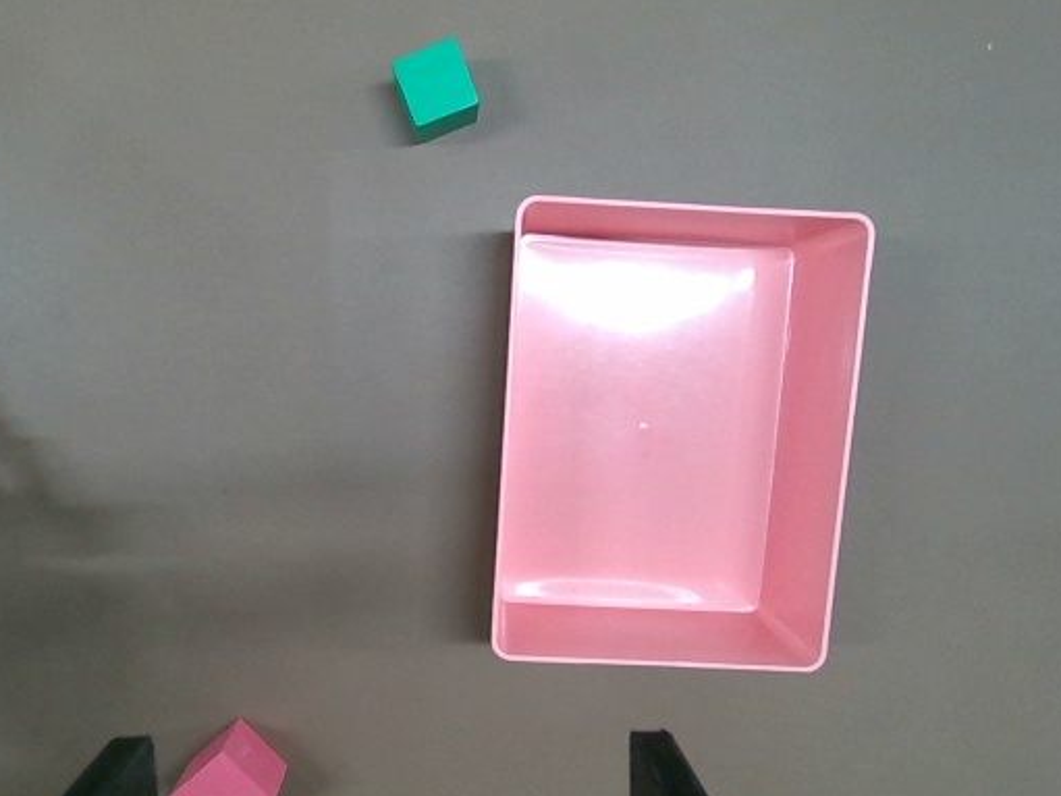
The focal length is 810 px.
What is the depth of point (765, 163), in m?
0.621
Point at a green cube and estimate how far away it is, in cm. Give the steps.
Pixel: (434, 84)
Endpoints: (403, 102), (471, 77)
Span in the image = sqrt((471 - 403)**2 + (102 - 77)**2) = 72 px
Physical span ~ 5.1 cm
Depth = focal length * physical span / span in the image = 810 * 5.1 / 72 = 57.4 cm
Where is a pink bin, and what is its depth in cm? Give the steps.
Pixel: (684, 356)
Endpoints: (669, 664), (696, 206)
Span in the image = sqrt((696 - 669)**2 + (664 - 206)**2) = 459 px
Physical span ~ 32.7 cm
Depth = focal length * physical span / span in the image = 810 * 32.7 / 459 = 57.7 cm
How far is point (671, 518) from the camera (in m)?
0.658
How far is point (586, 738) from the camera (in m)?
0.687
